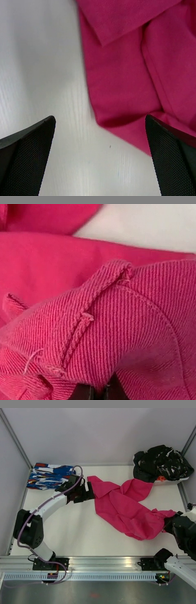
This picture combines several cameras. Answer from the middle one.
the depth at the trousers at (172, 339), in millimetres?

138 mm

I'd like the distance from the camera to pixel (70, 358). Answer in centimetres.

12.3 cm

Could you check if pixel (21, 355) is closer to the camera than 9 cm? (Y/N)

N

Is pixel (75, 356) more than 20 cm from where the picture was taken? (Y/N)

N

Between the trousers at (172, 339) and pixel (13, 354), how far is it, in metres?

0.067 m

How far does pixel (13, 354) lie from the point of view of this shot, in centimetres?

14.0 cm

